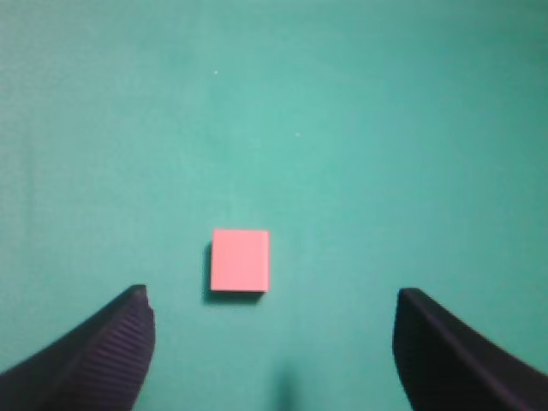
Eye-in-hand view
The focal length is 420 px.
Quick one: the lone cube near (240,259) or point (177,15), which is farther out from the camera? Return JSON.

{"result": "point (177,15)"}

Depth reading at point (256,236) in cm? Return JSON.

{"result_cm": 21.0}

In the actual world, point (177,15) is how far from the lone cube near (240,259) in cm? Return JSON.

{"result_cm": 16.8}

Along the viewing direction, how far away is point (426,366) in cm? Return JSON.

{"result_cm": 9.7}

